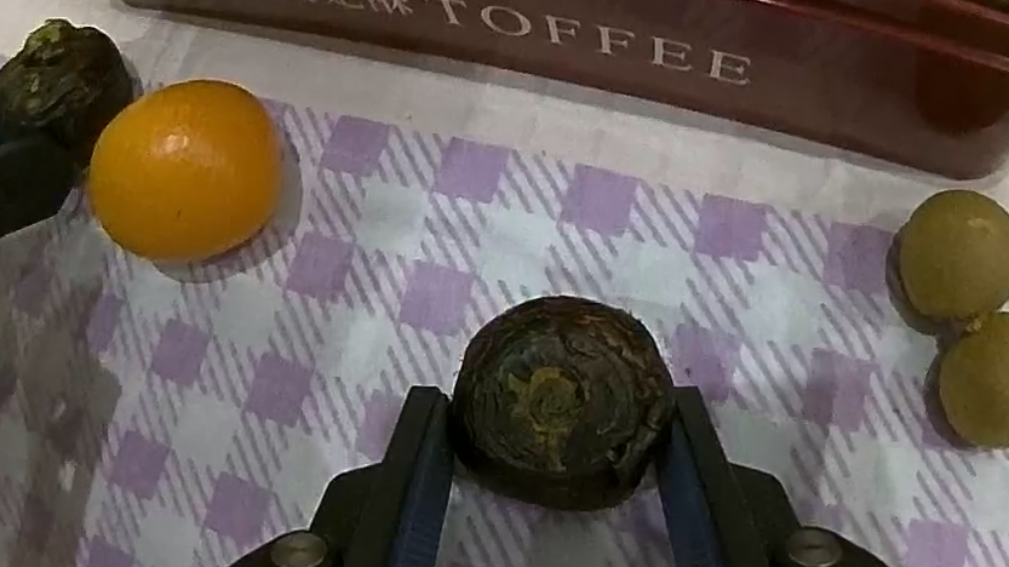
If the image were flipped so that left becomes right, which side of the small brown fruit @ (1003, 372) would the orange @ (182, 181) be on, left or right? right
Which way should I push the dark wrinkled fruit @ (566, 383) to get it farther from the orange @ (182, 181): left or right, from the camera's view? right
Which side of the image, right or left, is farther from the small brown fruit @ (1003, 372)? left
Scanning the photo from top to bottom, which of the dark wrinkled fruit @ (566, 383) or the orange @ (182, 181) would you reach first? the orange
